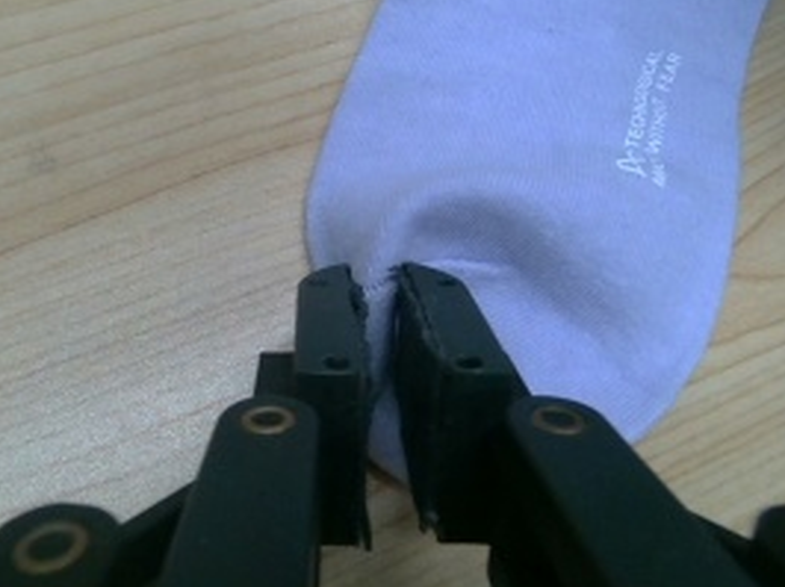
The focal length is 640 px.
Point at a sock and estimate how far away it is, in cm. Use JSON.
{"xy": [529, 169], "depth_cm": 10.8}
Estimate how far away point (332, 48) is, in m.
0.139
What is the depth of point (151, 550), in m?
0.062
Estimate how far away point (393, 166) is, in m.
0.110
